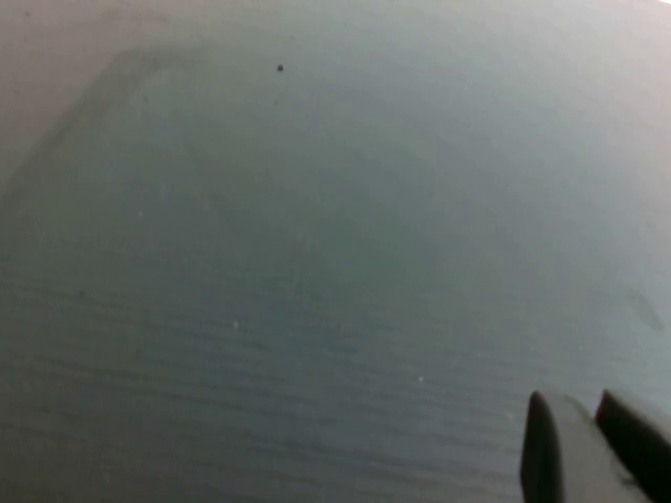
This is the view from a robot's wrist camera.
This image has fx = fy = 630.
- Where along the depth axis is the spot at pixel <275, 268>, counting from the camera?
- 16.5 centimetres
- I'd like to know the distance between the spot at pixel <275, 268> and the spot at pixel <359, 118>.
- 9.2 centimetres
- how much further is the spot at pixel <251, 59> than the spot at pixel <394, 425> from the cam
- 10.5 centimetres
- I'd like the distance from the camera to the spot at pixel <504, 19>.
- 36.6 centimetres
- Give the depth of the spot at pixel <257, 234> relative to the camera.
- 17.3 centimetres
